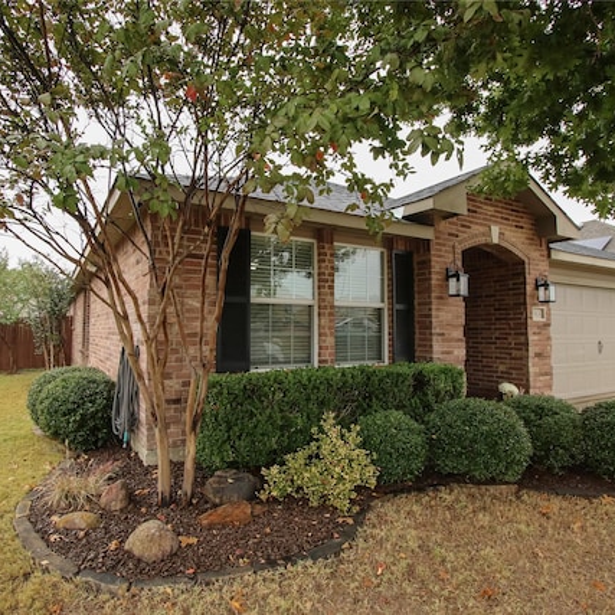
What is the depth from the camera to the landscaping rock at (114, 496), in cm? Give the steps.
Edge pixels: (116, 481), (116, 512)
Physical size parallel to the image plane: about 27.1 cm
Apparent size = 512 - 481 = 31 px
Focal length: about 410 px
Depth = focal length * physical size / apparent size = 410 * 27.1 / 31 = 358.4 cm
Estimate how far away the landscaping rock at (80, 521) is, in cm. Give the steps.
Edge pixels: (54, 520), (99, 520)
Physical size parallel to the image plane: about 36.1 cm
Apparent size = 99 - 54 = 45 px
Depth = focal length * physical size / apparent size = 410 * 36.1 / 45 = 328.9 cm
